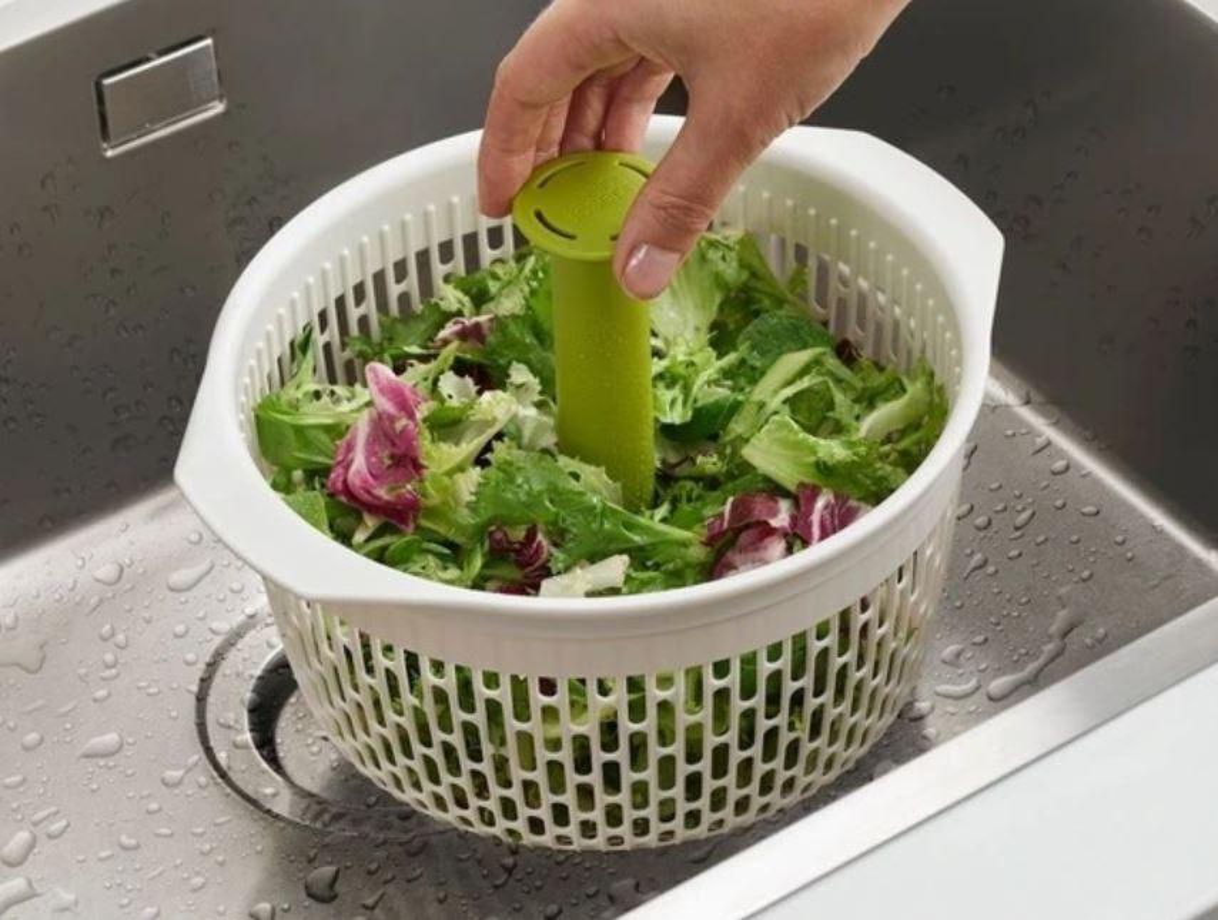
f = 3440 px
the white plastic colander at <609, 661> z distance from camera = 1.03 meters
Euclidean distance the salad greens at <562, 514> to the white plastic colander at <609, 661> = 0.07 meters
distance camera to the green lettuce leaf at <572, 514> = 1.08 meters
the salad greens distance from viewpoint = 1.08 meters
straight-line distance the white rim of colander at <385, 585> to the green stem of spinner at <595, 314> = 0.13 meters
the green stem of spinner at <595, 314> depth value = 1.09 meters
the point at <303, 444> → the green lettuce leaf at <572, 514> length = 0.10 meters
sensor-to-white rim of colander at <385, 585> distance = 1.00 meters
